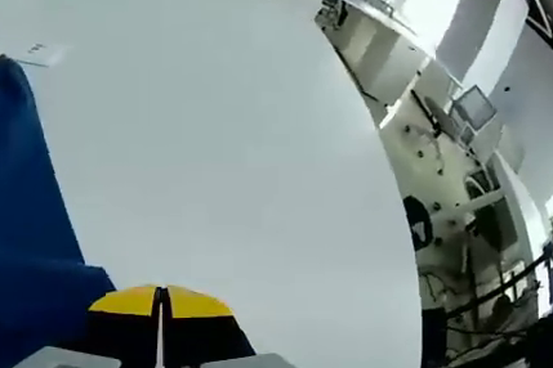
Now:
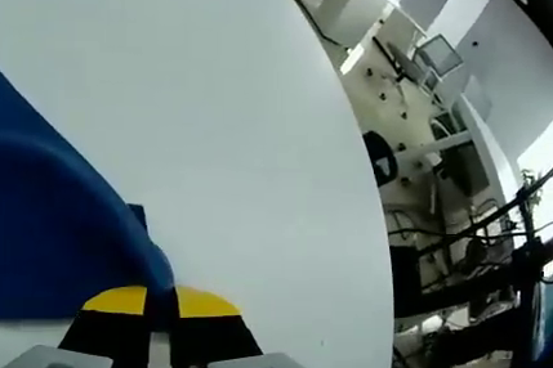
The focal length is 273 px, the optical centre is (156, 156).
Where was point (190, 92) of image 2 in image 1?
[278, 226]
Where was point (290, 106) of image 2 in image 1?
[359, 230]
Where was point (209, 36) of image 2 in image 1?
[291, 151]
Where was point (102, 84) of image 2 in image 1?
[198, 217]
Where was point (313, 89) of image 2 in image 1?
[378, 205]
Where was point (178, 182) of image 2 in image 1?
[267, 324]
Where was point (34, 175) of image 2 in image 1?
hidden
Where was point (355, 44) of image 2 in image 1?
[394, 100]
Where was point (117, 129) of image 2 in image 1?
[216, 272]
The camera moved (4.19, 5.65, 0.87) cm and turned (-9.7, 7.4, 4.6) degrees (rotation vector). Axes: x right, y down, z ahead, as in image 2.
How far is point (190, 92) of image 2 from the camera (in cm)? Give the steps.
Same point in image 1: (278, 226)
Lens distortion: too large to triangulate
Depth by eye ~ 18.1 cm
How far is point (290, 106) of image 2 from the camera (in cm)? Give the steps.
Same point in image 1: (359, 230)
Lens distortion: too large to triangulate
Depth by eye ~ 19.3 cm
